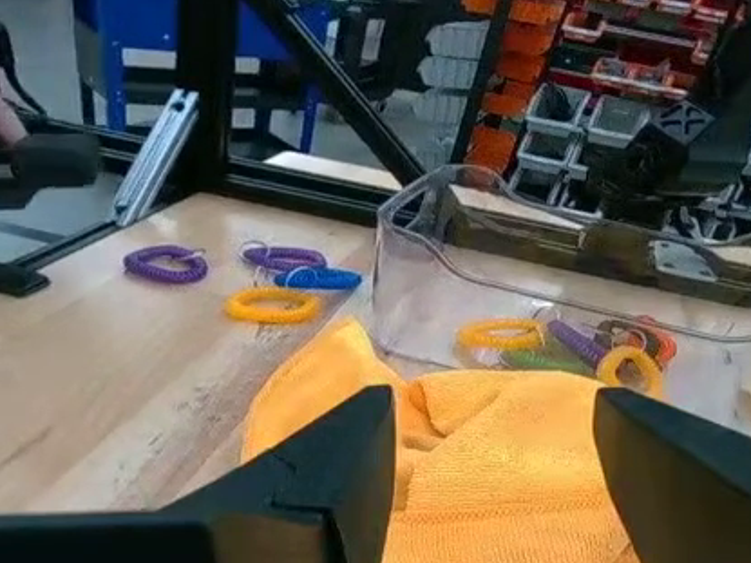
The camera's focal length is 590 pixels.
the cloth seen at (505,534) depth: 246 millimeters.
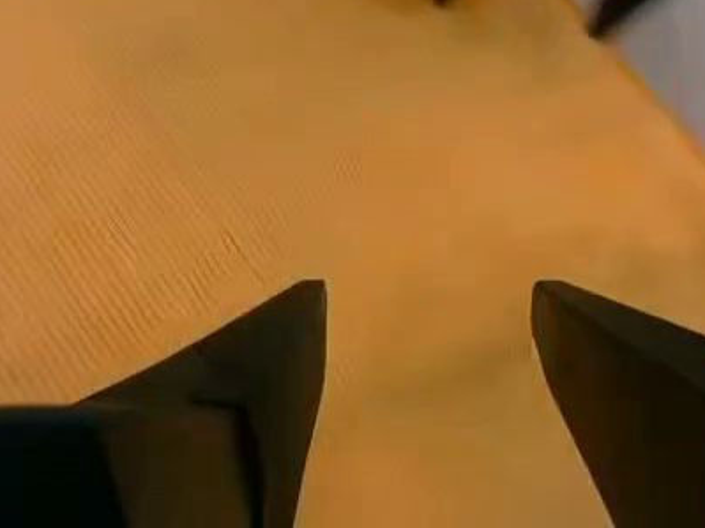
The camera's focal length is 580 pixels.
the orange cloth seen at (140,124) depth: 134 millimeters.
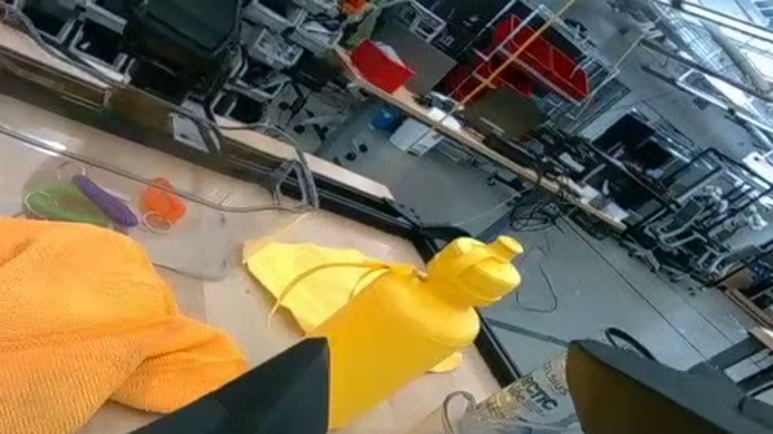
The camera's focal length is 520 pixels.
the yellow bottle depth: 323 millimeters.
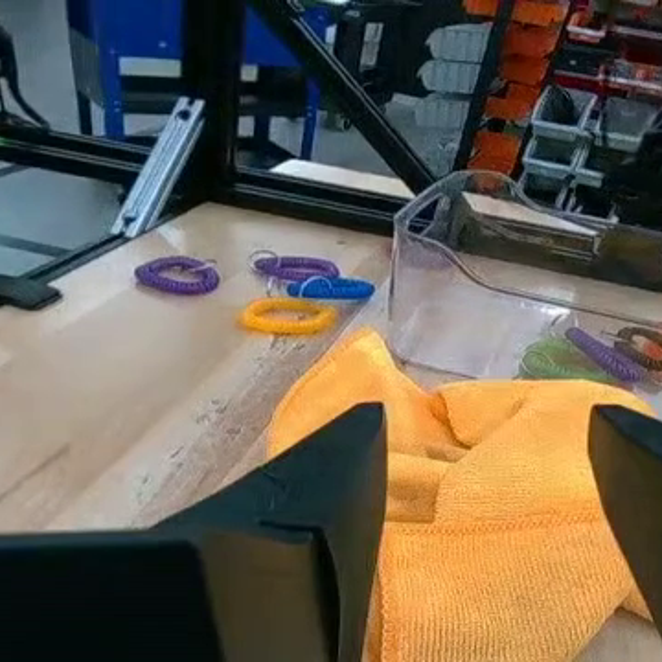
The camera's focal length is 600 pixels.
the cloth seen at (502,585) depth: 235 millimeters.
